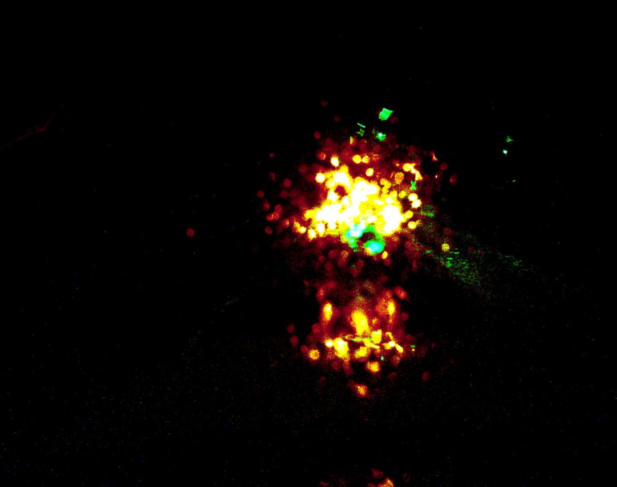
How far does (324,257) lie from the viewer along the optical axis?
8691mm

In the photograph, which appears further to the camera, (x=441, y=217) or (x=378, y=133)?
(x=378, y=133)

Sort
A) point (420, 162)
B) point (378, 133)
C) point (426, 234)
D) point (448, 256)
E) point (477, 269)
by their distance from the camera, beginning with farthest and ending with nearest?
point (378, 133) → point (420, 162) → point (426, 234) → point (448, 256) → point (477, 269)

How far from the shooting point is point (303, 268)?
781 cm

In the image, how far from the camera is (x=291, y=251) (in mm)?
9931

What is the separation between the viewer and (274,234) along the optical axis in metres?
14.2

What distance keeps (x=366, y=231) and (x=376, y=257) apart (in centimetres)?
74

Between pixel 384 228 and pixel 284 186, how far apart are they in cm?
4780

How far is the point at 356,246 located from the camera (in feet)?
26.3

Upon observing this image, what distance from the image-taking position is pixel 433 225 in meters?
14.3

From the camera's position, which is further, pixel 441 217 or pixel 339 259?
pixel 441 217

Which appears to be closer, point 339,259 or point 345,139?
point 339,259

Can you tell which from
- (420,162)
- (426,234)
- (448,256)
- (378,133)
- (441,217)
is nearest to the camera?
(448,256)

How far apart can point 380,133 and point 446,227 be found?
41279mm

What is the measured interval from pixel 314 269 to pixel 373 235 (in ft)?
4.80

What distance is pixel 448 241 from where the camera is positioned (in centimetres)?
998

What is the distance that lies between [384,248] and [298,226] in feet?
29.4

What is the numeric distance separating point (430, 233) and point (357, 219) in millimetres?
4800

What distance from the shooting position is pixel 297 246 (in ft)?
35.3

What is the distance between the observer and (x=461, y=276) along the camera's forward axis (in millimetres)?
6175

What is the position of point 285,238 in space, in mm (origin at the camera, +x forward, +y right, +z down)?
(13127, -776, -180)

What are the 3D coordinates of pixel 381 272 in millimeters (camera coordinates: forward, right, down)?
(7829, 1507, 597)

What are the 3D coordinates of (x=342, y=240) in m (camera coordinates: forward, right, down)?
(8.15, 0.72, -0.05)
